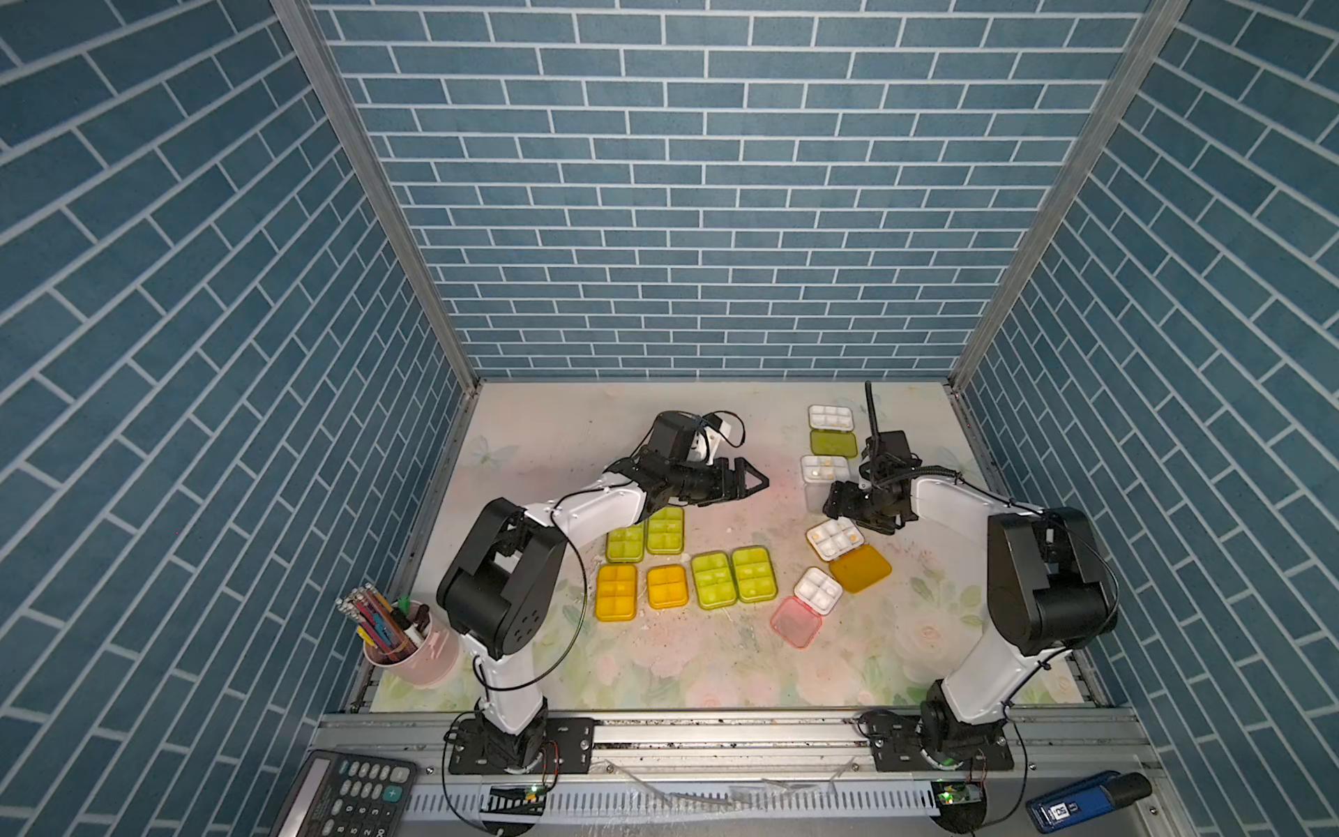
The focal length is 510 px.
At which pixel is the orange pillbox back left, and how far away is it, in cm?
(616, 585), 90.2 cm
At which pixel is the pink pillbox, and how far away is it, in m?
(818, 593), 0.897 m
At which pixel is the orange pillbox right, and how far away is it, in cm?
(859, 570), 93.4 cm
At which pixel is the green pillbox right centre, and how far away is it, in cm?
(753, 567), 92.1 cm
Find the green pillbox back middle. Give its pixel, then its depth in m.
(665, 524), 0.973 m
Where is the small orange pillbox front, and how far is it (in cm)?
(667, 587), 90.0 cm
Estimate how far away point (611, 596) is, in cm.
88.1
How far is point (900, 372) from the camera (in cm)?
126.8
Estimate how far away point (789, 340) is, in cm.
118.0
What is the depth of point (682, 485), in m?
0.781
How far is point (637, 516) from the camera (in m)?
0.676
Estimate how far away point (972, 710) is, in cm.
62.0
